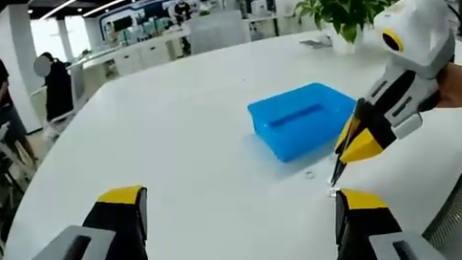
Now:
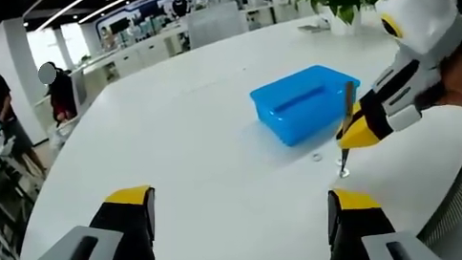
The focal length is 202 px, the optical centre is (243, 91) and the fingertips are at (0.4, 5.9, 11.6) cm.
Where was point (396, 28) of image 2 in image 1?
[398, 41]
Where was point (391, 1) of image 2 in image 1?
[394, 16]
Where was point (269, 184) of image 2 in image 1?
[262, 197]
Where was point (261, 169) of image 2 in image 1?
[254, 182]
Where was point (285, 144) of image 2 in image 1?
[280, 160]
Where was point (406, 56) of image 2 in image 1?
[398, 68]
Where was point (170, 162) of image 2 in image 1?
[164, 165]
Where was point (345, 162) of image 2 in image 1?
[335, 181]
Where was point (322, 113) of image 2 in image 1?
[317, 131]
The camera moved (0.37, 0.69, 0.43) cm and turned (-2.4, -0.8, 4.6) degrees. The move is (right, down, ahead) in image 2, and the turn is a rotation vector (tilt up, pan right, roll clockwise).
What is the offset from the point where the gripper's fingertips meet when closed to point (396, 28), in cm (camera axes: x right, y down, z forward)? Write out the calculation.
In image 1: (398, 41)
Lens distortion: too large to triangulate
Depth by eye ≈ 12.8 cm
Right of the camera ≈ 13.0 cm
Down from the camera ≈ -5.4 cm
From the fingertips = (right, down, depth) − fingertips = (13.0, -5.4, 12.8) − (0.4, 5.9, 11.6) = (12.6, -11.3, 1.2) cm
If I closed now, would that point be between the fingertips? no
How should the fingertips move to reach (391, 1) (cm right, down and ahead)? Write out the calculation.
In image 1: (394, 16)
Lens distortion: too large to triangulate
Depth by eye ≈ 12.4 cm
Right of the camera ≈ 12.6 cm
Down from the camera ≈ -7.7 cm
From the fingertips = (right, down, depth) − fingertips = (12.6, -7.7, 12.4) − (0.4, 5.9, 11.6) = (12.2, -13.6, 0.8) cm
If I closed now, would that point be between the fingertips? no
